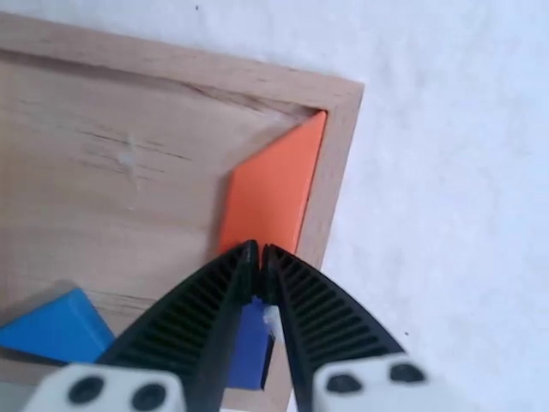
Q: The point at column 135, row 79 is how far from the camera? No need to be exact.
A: 113 mm
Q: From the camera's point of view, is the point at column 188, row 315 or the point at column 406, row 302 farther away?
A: the point at column 406, row 302
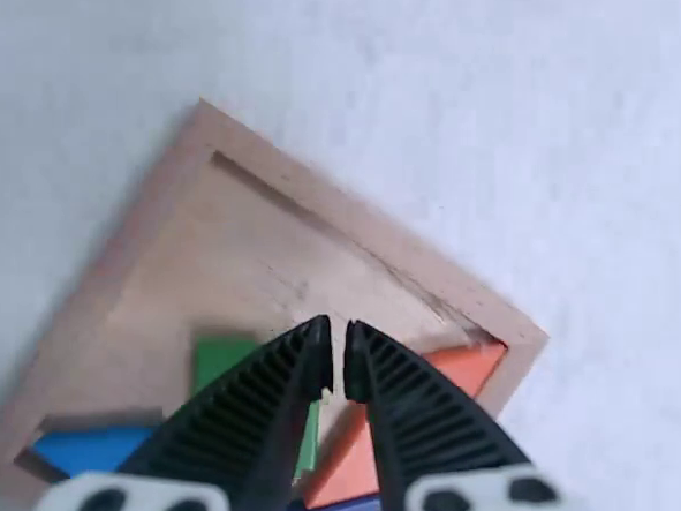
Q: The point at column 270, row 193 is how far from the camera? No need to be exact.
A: 143 mm
